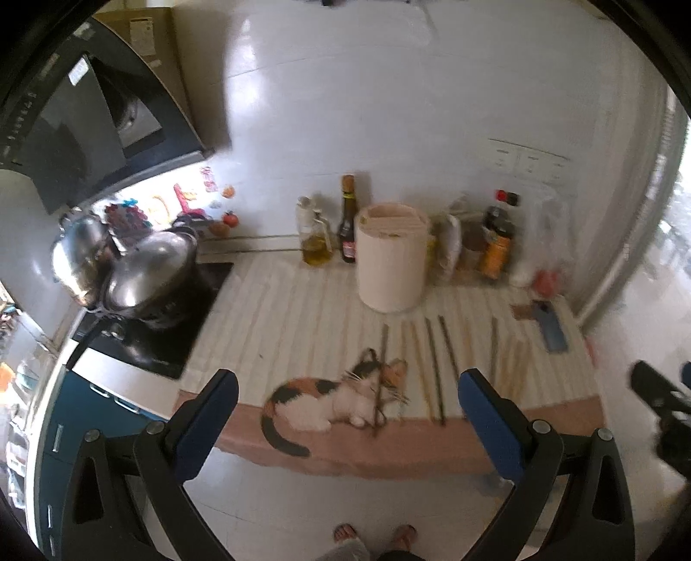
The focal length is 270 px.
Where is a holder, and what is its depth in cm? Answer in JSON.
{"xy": [391, 254], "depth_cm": 53.2}
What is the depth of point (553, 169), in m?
0.534
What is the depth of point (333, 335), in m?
0.627
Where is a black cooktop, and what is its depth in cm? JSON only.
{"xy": [150, 336], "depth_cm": 64.7}
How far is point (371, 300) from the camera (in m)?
0.650
